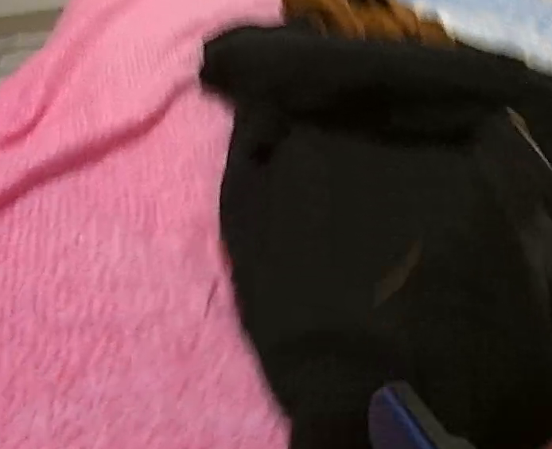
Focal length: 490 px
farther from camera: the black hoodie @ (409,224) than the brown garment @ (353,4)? nope
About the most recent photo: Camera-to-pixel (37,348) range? That's 18.2 cm.
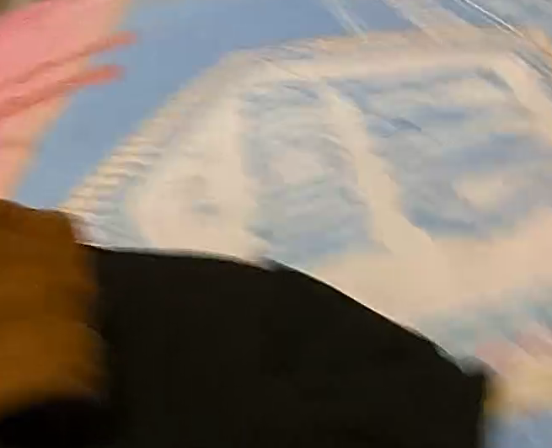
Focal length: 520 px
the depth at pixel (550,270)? Maybe 16.3 cm.
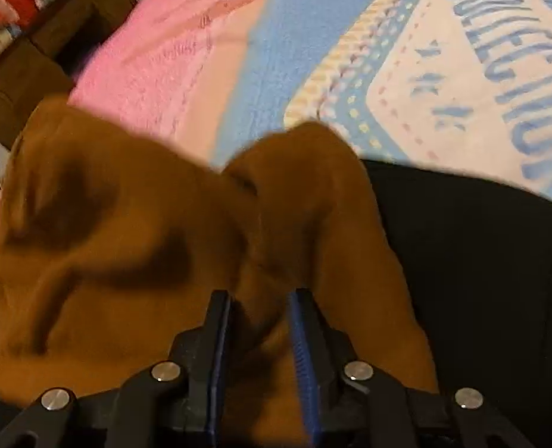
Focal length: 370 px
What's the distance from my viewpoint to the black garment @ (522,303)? Close to 8.9 cm.
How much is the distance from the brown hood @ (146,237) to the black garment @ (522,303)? Close to 13.1 cm.
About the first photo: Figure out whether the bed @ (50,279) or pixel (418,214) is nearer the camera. It looks like the bed @ (50,279) is nearer.
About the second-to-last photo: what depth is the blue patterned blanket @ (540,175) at 20.4 cm from the camera.
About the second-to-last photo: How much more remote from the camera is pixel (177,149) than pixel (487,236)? Roughly 9.9 cm.
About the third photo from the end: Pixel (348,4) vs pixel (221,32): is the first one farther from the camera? yep
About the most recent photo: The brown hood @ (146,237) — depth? Depth: 13.2 cm.
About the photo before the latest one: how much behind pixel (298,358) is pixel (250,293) 2.4 cm behind.
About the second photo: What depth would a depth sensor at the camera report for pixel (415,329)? 15.5 cm.
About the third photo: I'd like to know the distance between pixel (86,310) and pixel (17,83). Approximately 147.3 cm.
